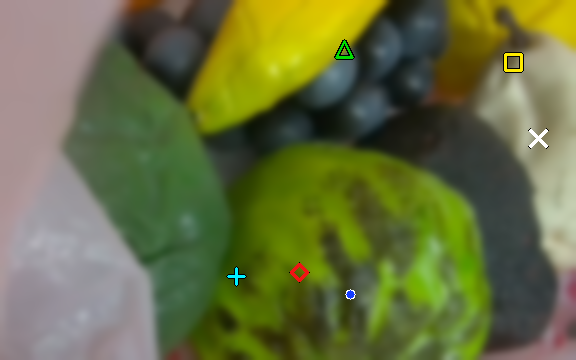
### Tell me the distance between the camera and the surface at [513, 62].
The camera is separated from the surface at [513, 62] by 202 mm.

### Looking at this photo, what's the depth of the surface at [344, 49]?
Looking through the camera, the surface at [344, 49] is about 146 mm away.

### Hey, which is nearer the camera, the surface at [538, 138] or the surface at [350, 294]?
Looking at the surface at [538, 138] and the surface at [350, 294], the camera sits closer to the surface at [350, 294].

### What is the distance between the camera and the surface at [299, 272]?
The estimated depth of the surface at [299, 272] from the camera is 109 mm.

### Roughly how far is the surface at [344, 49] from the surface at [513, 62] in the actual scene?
A straight line from the surface at [344, 49] to the surface at [513, 62] would be 80 mm long.

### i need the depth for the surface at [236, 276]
In camera coordinates, the surface at [236, 276] has a depth of 114 mm.

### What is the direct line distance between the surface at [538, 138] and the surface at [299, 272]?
The direct distance between the surface at [538, 138] and the surface at [299, 272] works out to 125 mm.

